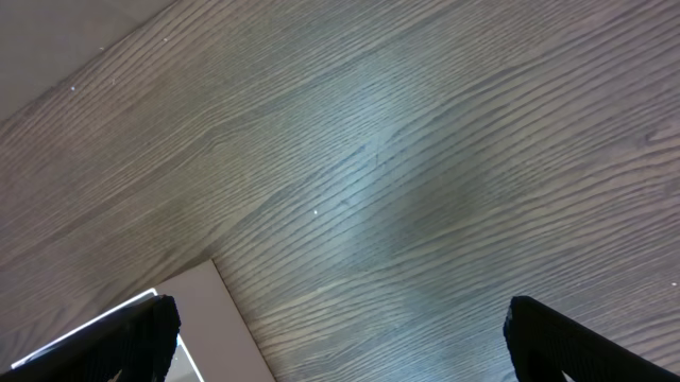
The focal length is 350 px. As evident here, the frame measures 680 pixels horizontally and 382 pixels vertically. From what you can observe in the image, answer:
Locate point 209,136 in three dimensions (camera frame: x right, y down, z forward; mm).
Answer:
(-149, -62, 404)

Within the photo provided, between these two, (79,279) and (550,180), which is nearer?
(550,180)

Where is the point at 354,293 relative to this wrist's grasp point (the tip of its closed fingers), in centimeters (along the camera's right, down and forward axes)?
(1.9, 8.1, 29.0)

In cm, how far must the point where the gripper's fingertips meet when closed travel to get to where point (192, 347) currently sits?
28.2

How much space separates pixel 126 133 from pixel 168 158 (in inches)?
2.55

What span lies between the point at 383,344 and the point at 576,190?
257 millimetres

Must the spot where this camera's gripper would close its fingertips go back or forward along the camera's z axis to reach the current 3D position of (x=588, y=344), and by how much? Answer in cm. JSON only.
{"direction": "back", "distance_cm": 2.9}

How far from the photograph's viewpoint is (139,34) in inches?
16.18

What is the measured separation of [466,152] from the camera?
355mm

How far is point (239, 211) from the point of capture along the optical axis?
1.321ft

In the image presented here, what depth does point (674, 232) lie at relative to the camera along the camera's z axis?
1.069 ft

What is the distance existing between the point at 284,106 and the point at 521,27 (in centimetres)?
25.5

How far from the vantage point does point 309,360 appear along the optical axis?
39.9 cm

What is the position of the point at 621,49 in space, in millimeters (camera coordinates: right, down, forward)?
(270, -133, 324)

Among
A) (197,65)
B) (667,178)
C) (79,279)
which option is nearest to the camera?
(667,178)

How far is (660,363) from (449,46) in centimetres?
37.5

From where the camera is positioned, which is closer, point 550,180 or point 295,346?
point 550,180

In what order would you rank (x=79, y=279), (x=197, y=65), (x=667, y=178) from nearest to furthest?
(x=667, y=178) → (x=197, y=65) → (x=79, y=279)

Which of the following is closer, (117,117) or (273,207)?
(273,207)

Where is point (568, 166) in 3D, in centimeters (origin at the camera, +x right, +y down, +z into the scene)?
(22.9, -2.3, 33.8)

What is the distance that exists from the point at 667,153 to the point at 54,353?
1.482 ft

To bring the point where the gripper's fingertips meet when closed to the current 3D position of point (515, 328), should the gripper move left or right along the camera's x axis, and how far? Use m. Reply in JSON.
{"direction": "right", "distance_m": 0.047}

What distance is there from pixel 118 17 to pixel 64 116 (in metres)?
0.156

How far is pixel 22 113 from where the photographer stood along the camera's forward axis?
1.462ft

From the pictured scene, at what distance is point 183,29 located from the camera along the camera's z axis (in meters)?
0.401

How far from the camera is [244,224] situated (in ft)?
1.321

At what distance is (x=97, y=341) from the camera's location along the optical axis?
67 mm
